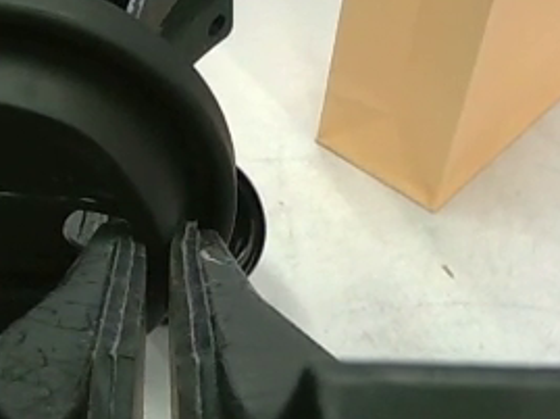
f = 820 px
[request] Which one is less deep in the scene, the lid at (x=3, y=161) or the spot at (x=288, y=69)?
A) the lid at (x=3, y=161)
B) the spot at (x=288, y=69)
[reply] A)
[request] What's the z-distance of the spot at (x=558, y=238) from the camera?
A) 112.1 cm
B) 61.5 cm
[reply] B)
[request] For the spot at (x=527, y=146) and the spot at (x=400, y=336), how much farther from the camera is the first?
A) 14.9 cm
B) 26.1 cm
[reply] A)
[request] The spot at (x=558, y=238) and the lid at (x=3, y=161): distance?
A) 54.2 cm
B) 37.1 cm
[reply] A)
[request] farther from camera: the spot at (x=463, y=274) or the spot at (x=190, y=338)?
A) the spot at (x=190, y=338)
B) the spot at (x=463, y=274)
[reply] B)
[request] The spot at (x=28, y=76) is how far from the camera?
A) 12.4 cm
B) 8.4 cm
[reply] A)
